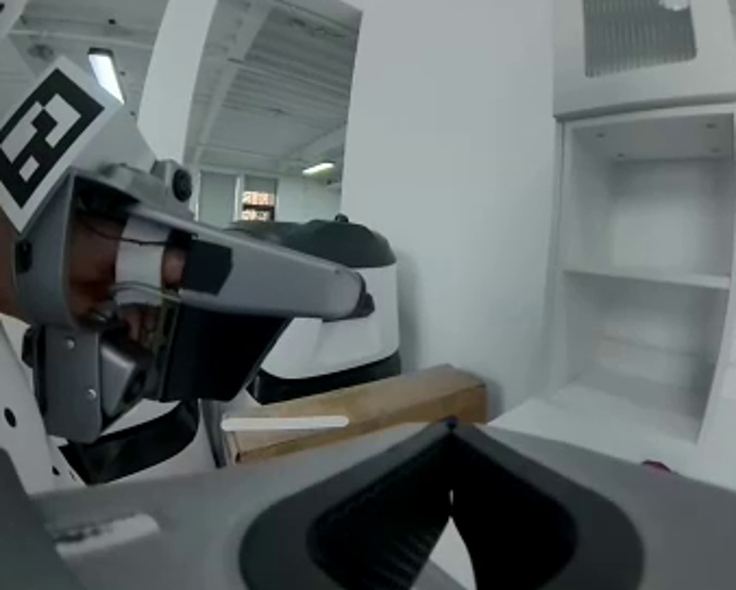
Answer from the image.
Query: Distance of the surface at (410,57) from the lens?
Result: 44.9 inches.
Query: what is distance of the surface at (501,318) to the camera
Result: 33.5 inches.
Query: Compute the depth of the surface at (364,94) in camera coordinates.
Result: 57.7 inches.
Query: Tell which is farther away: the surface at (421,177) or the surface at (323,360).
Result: The surface at (421,177).
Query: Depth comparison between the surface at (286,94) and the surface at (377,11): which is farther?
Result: The surface at (286,94).
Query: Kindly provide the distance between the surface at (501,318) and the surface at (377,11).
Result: 64.7 inches.
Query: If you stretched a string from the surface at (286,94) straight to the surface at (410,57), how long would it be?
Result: 99.7 inches.
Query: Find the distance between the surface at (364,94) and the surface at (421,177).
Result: 27.4 inches.
